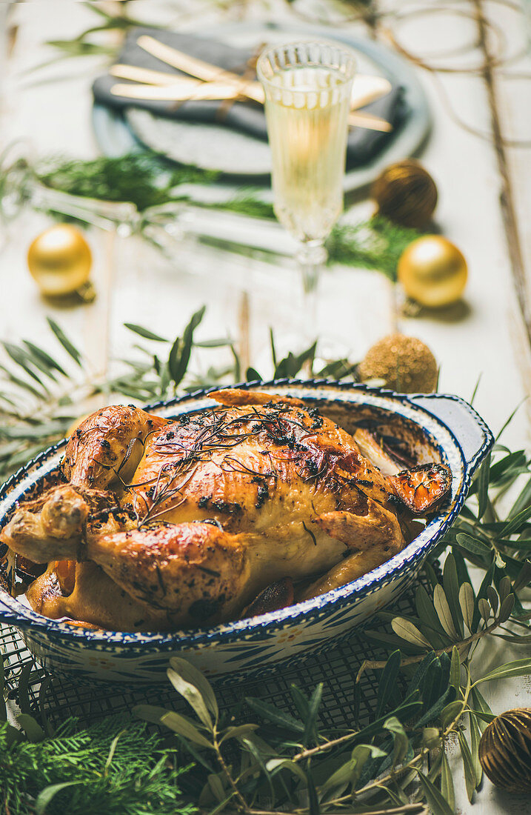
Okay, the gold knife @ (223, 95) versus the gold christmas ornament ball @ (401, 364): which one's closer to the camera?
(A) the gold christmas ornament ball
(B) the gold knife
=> (A) the gold christmas ornament ball
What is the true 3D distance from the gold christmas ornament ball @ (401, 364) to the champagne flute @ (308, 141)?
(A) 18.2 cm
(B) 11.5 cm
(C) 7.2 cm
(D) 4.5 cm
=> (A) 18.2 cm
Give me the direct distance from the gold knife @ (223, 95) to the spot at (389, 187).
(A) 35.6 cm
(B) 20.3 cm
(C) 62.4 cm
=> (B) 20.3 cm
